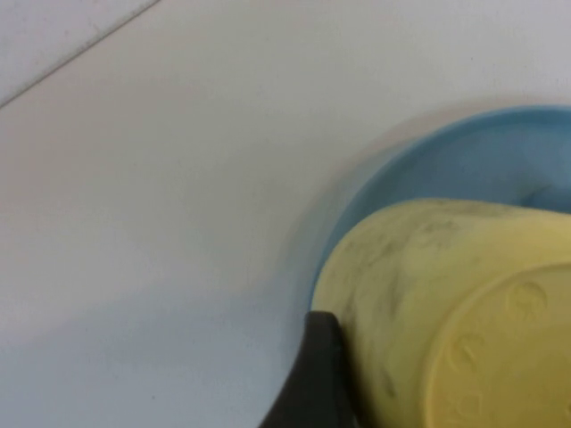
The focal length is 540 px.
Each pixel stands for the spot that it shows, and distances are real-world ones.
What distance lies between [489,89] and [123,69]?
0.530ft

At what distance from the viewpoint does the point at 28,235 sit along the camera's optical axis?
0.236 m

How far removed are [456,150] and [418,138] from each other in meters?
0.018

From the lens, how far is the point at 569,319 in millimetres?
84

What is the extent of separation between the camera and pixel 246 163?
0.237 metres

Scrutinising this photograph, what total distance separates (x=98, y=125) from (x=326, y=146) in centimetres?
10.1

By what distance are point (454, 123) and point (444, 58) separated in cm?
3.3

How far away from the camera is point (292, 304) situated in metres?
0.233

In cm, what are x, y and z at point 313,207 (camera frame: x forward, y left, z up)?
(23.6, -1.4, 0.6)

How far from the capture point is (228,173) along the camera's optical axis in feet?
0.777

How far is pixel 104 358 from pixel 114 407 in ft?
0.069

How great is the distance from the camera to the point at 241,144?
23.8cm

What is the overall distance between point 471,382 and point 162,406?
0.574 feet

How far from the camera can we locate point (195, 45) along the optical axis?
0.789 ft

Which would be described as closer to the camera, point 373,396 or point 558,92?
point 373,396

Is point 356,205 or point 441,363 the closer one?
point 441,363

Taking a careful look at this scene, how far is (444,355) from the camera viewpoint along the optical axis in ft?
0.275

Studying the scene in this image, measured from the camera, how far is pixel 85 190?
0.237 m

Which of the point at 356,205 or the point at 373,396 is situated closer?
the point at 373,396

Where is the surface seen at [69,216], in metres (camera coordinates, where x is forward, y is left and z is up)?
(0.237, 0.093, 0.002)

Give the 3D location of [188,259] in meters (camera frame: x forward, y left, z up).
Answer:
(0.235, 0.041, -0.017)
